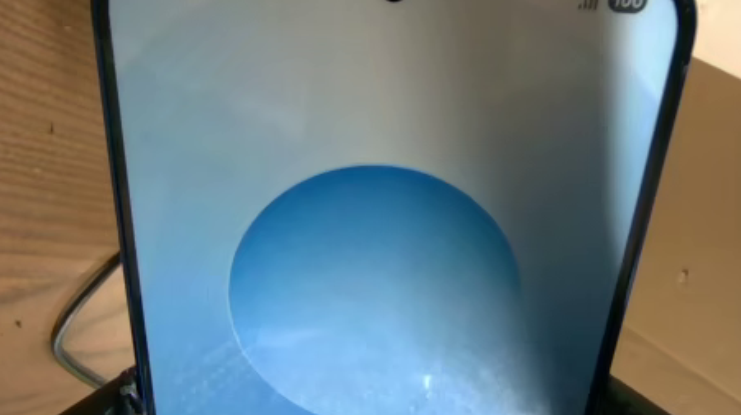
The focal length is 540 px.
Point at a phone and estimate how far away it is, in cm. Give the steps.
Position in the image: (390, 102)
Endpoints: (119, 220), (646, 220)
Apparent size = 646 - 119 = 527 px
Actual size ≈ 7.5 cm
Distance from the camera = focal length * actual size / apparent size = 540 * 7.5 / 527 = 7.7 cm
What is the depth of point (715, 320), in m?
0.78
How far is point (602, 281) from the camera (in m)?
0.08
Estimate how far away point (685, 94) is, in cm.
83.2
